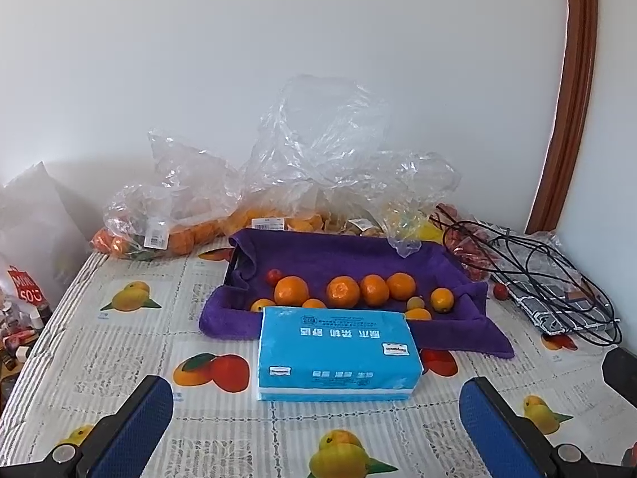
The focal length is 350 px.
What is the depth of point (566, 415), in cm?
32.0
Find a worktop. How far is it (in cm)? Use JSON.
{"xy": [232, 459], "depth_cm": 27.0}
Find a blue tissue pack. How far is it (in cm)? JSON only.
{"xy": [337, 354], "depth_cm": 31.3}
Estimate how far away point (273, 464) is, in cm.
27.0
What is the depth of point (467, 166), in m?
0.675
